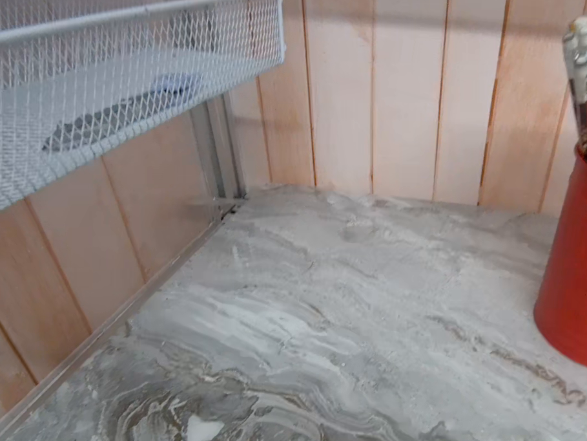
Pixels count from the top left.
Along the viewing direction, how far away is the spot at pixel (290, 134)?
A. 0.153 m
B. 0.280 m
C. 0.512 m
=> C
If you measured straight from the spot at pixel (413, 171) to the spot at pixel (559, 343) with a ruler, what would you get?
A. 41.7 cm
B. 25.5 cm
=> B
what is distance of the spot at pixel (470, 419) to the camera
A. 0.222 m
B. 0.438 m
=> A
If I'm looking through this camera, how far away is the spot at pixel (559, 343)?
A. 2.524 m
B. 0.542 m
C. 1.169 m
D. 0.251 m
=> D
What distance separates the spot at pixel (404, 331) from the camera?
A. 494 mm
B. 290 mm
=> B
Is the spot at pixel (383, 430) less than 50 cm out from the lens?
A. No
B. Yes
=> B
